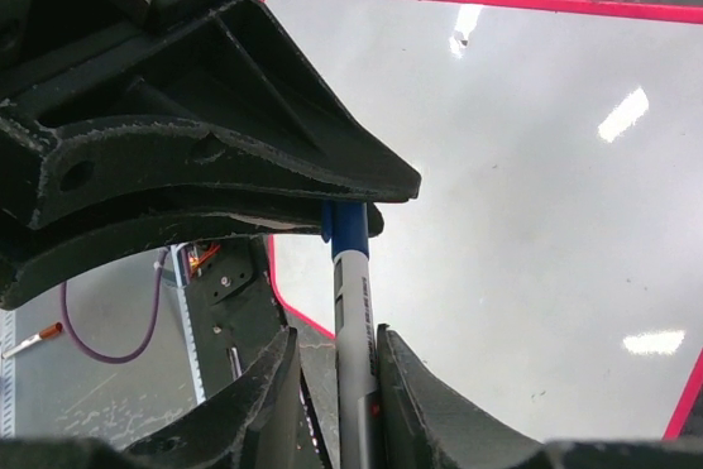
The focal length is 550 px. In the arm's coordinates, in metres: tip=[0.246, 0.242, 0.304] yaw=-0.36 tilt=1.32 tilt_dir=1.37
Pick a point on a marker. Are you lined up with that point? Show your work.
Marker: at (348, 247)
Spot straight below the gripper: (338, 341)
Gap right in the image ≈ 0.004 m
Gap up in the image ≈ 0.027 m
Image right, in the arm's axes = (cos(yaw), sin(yaw)) = (cos(-0.36), sin(-0.36)) = (0.936, -0.352)
Image up, in the arm's axes = (-sin(yaw), cos(yaw)) = (0.352, 0.936)
Move = gap right × image right + gap up × image up = 0.004 × (0.936, -0.352) + 0.027 × (0.352, 0.936) = (0.013, 0.024) m
New position = tip + move = (0.246, 0.242) + (0.013, 0.024) = (0.259, 0.266) m
Distance to move = √(0.013² + 0.024²) = 0.027 m
Lined up (within 0.02 m)? 0.027 ≥ 0.02, so no
